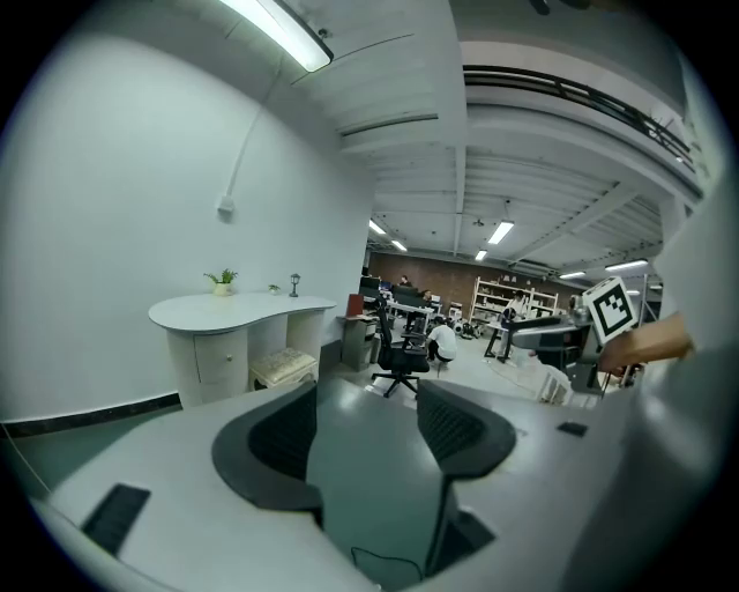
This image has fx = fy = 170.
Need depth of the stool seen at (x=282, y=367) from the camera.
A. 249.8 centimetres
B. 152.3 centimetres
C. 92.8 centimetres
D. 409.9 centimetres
C
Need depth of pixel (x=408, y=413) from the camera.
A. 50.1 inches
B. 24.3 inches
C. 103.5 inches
A
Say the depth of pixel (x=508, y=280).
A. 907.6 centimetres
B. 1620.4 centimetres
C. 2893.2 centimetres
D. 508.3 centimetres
D
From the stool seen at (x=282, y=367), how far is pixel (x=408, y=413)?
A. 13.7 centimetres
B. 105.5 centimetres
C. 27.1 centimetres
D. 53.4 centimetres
B
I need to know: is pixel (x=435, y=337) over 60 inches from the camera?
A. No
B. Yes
B
